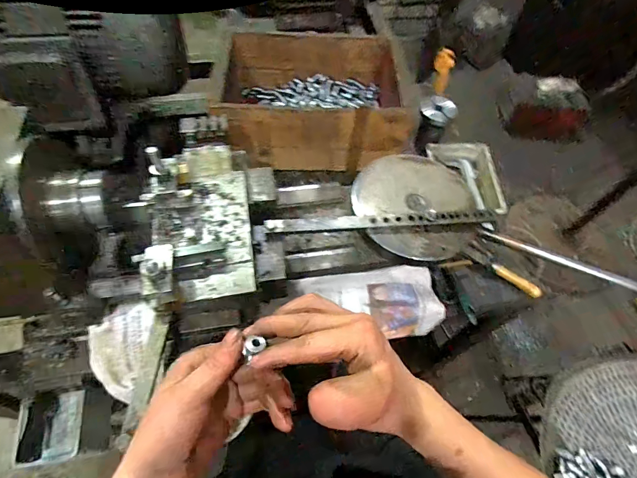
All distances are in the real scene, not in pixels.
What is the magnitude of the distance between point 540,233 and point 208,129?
1.700 metres

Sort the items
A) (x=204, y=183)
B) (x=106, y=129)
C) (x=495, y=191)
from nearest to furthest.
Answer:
1. (x=204, y=183)
2. (x=106, y=129)
3. (x=495, y=191)

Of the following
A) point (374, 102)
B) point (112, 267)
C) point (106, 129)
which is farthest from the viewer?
point (374, 102)

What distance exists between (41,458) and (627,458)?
2.856ft

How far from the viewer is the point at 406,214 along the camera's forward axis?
0.525 meters

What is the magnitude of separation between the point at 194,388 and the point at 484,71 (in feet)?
7.652

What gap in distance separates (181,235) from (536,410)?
24.28 inches

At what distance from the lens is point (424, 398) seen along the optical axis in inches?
10.77

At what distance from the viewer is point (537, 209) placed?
5.745 ft

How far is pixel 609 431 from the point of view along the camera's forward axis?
589mm

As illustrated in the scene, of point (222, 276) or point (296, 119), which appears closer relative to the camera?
point (222, 276)

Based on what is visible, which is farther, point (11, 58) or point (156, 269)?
point (11, 58)

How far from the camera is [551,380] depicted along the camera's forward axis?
0.607 meters

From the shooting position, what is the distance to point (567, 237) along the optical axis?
5.173 feet

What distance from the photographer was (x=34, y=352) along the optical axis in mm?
560

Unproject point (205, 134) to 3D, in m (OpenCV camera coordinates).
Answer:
(-0.176, -0.163, 0.578)

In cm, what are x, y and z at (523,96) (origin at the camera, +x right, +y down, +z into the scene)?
(104.1, -72.4, 186.6)

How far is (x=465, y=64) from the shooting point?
210.9 cm

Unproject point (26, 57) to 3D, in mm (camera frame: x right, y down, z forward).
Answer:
(-420, -261, 538)

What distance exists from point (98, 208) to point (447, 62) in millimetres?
829

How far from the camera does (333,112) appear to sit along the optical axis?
654 mm

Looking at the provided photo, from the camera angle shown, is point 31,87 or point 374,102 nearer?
point 31,87

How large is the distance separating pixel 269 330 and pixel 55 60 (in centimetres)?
56.9
